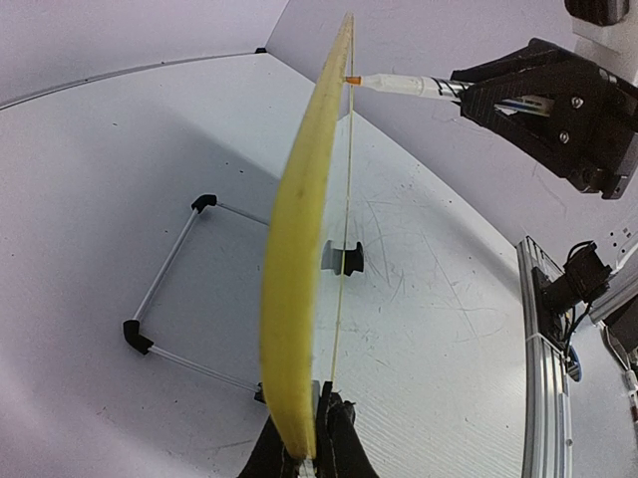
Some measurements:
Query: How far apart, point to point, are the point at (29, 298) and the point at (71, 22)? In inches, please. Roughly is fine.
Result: 14
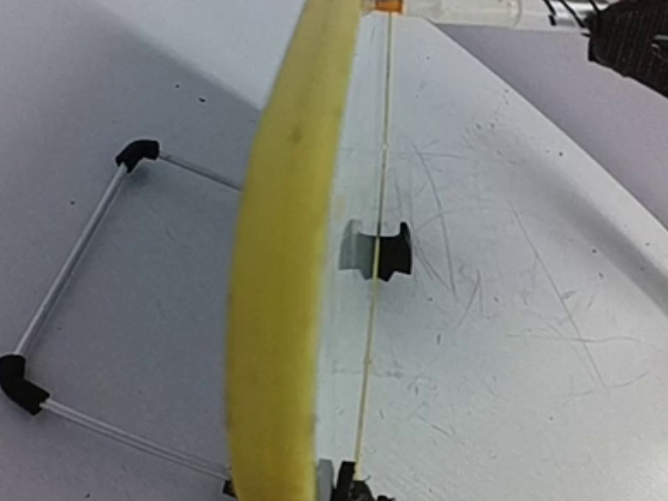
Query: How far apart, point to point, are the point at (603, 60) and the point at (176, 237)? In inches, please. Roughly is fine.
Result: 9
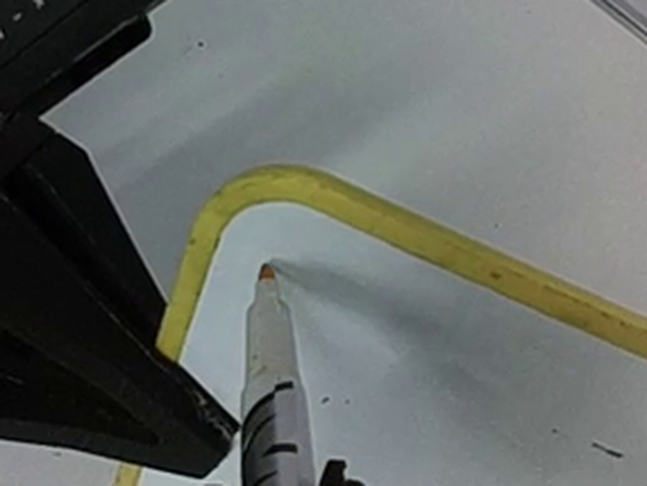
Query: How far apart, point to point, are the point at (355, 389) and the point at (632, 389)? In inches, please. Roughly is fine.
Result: 2
